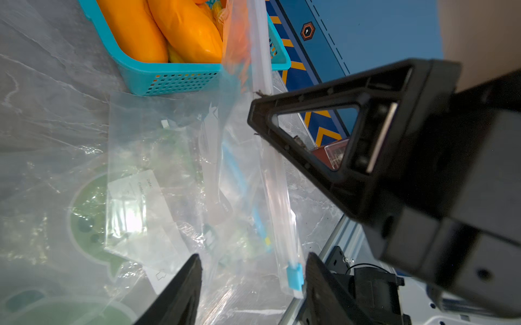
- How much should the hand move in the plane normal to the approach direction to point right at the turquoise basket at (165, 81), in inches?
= 5.2 left, then 2.4 up
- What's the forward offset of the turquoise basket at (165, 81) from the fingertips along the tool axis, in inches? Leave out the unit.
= 8.9
